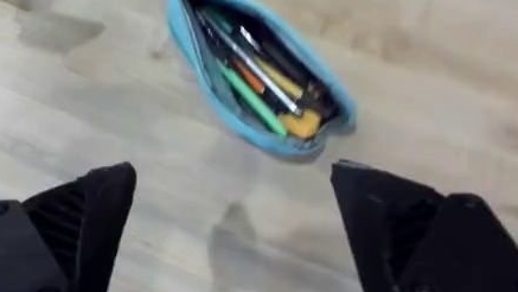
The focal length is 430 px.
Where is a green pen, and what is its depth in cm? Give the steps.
Pixel: (242, 88)
Edge pixels: (216, 59), (285, 135)
Span in the image = sqrt((285 - 216)^2 + (135 - 59)^2) = 103 px
Actual span ≈ 9.8 cm
Depth = focal length * actual span / span in the image = 430 * 9.8 / 103 = 40.9 cm
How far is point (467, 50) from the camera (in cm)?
45.4
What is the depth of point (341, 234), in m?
0.429
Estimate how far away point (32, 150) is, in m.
0.472
